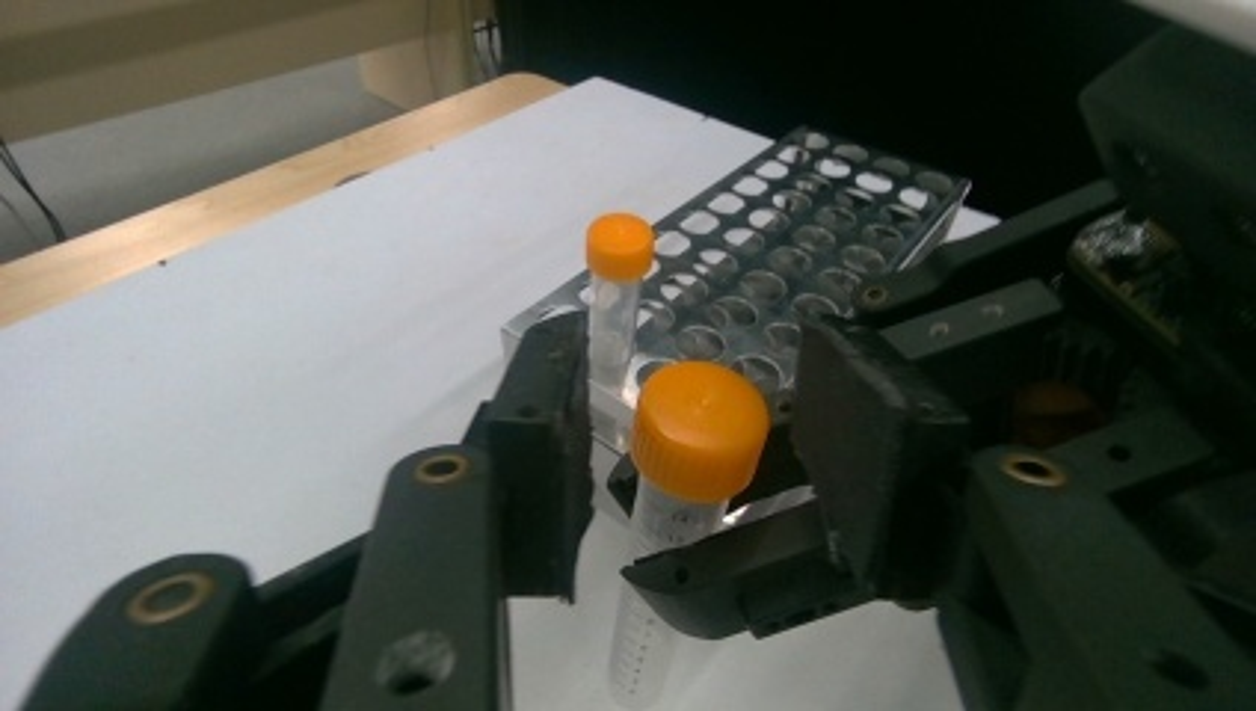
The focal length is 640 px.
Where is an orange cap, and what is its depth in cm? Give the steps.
Position in the image: (617, 244)
Edges: (588, 247), (653, 247)
Size in pixels = 653 - 588 = 65 px
True size ≈ 1.9 cm
Depth = focal length · true size / size in pixels = 640 · 1.9 / 65 = 18.7 cm
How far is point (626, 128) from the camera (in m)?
0.529
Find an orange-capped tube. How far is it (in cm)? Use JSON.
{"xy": [700, 425], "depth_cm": 10.2}
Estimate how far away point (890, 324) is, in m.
0.138
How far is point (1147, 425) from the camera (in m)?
0.098
